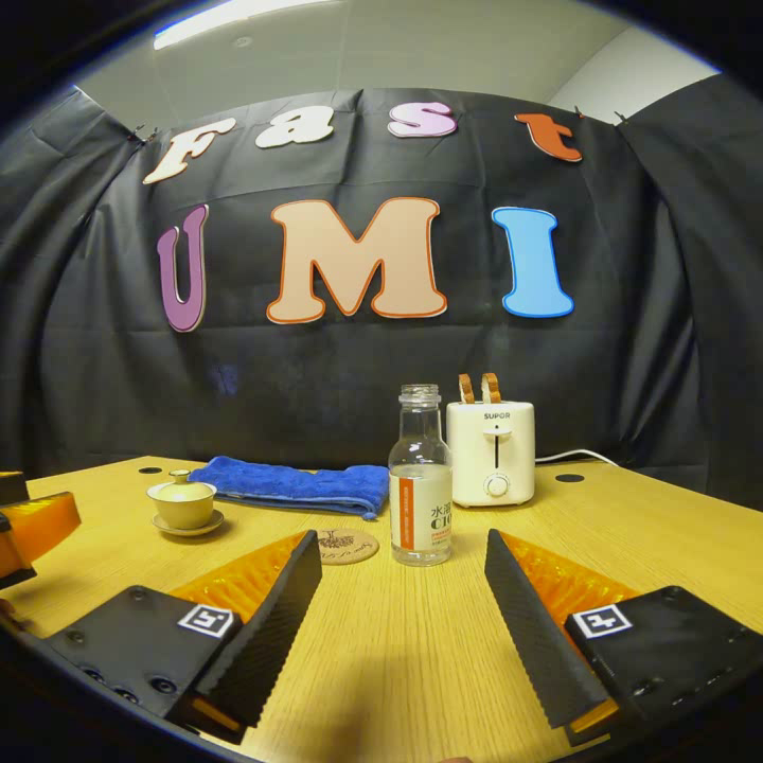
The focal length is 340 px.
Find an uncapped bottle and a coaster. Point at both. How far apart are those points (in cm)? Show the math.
Uncapped bottle: pixel (420, 477), depth ≈ 30.7 cm
Coaster: pixel (347, 547), depth ≈ 34.8 cm
Difference across the image ≈ 13.9 cm
Depth difference = 34.8 - 30.7 = 4.1 cm
Total distance = sqrt(difference across the image^2 + depth difference^2) = sqrt(13.9^2 + 4.1^2) = 14.5 cm
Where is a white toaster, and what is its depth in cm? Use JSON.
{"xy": [491, 453], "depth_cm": 46.5}
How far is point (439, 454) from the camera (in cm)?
31.8
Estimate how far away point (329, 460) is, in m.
0.730
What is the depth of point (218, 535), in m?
0.348
